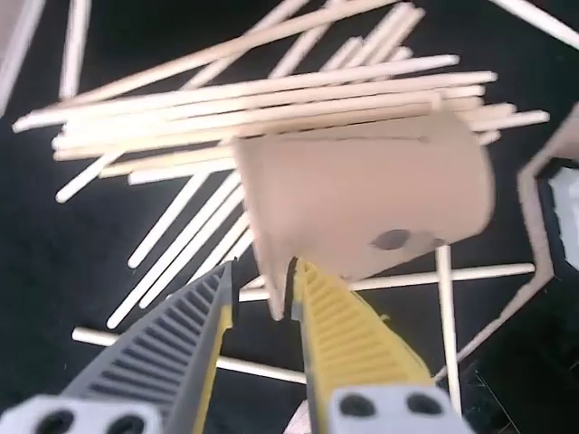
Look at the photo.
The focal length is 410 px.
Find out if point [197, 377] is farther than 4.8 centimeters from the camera Yes
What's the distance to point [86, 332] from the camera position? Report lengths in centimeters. 23.7 centimeters.
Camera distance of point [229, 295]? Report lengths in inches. About 4.7 inches.
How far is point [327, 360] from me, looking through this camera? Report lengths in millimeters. I'd estimate 89 millimeters.
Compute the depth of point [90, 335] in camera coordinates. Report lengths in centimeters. Its depth is about 23.8 centimeters.
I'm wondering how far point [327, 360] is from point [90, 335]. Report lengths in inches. I'd say 7.7 inches.
